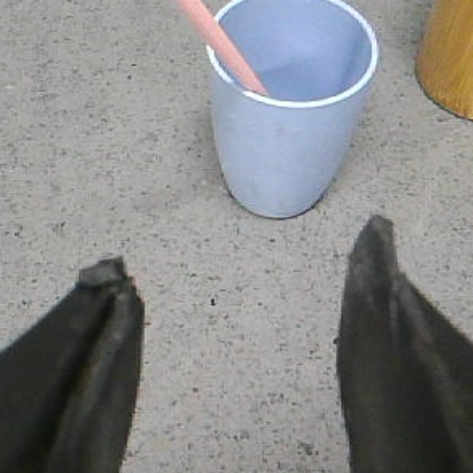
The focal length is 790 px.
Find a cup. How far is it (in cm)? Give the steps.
Position in the image: (309, 45)
Endpoints: (211, 84), (356, 120)
Size in the image = √((356 − 211)² + (120 − 84)²) = 149 px
Actual size ≈ 6.8 cm
Distance from the camera = focal length × actual size / size in the image = 790 × 6.8 / 149 = 36.1 cm
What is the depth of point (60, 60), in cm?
49.3
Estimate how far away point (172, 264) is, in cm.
40.2
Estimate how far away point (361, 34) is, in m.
0.369
